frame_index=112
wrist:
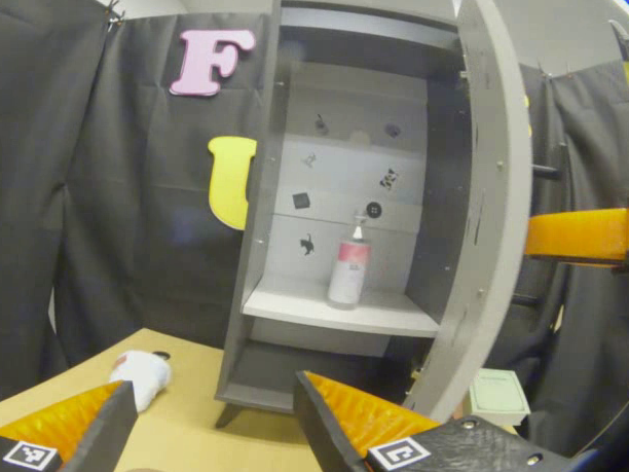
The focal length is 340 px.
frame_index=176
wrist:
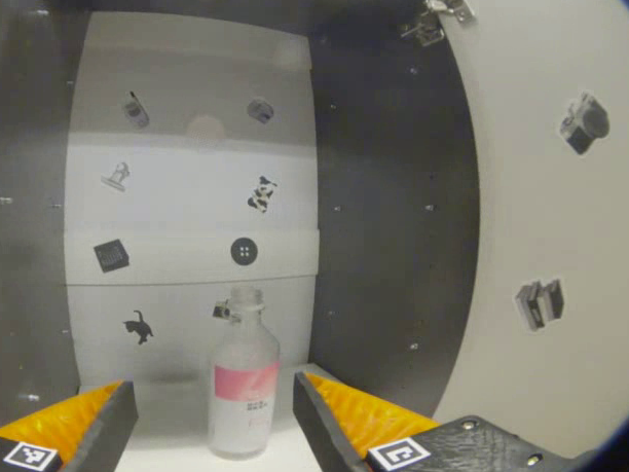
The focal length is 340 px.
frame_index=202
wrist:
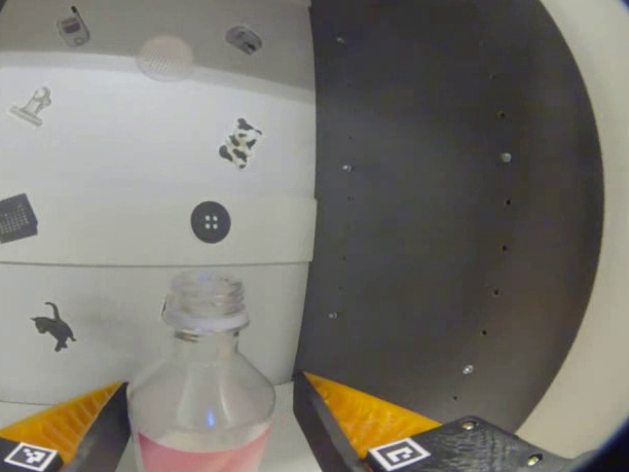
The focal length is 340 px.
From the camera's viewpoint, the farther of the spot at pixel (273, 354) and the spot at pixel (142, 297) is the spot at pixel (273, 354).
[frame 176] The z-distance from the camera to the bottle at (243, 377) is 249mm.
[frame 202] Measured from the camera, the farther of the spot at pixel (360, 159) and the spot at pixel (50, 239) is the spot at pixel (360, 159).
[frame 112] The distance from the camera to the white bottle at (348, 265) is 639mm.
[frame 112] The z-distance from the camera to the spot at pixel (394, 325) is 578mm.
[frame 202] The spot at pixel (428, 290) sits 254mm from the camera.
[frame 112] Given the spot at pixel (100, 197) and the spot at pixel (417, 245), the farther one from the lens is the spot at pixel (100, 197).
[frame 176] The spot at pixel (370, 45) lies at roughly 377mm from the camera.
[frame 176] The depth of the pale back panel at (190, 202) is 416mm.
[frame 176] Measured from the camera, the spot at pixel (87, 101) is 327mm away.
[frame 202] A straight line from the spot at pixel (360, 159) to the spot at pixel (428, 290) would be 155mm long.
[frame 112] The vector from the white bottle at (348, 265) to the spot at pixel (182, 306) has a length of 669mm.
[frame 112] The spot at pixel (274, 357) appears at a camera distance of 763mm.
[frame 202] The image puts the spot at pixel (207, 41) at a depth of 281mm.
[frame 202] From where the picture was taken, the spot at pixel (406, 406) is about 250mm away.
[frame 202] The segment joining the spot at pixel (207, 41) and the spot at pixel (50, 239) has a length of 281mm.
